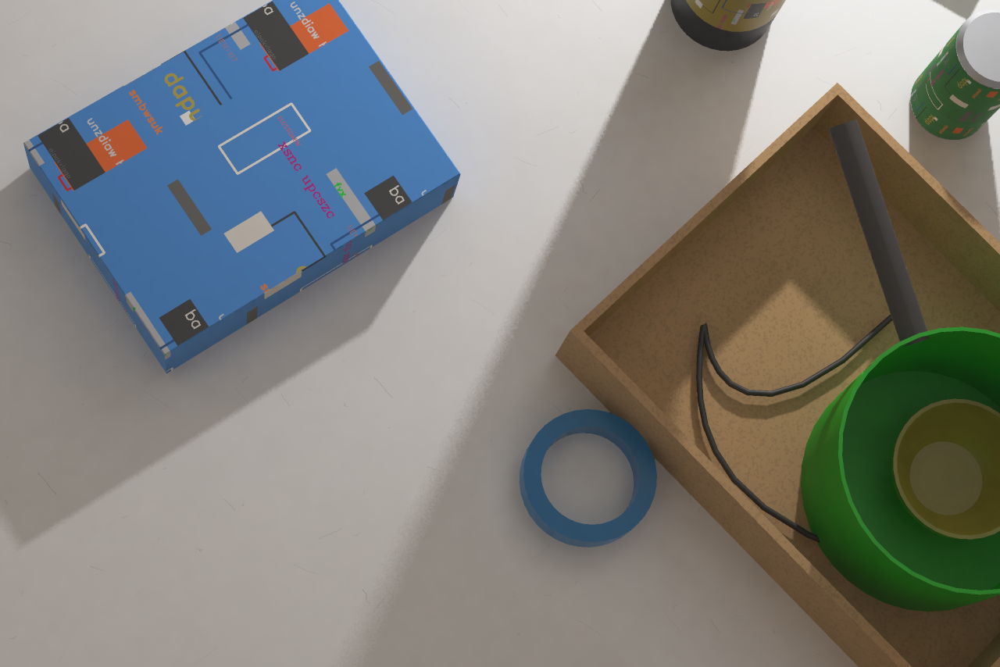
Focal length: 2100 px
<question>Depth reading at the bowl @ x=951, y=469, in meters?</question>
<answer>1.65 meters</answer>
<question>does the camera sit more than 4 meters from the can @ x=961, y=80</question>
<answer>No</answer>
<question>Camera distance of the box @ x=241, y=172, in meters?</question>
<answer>1.59 meters</answer>
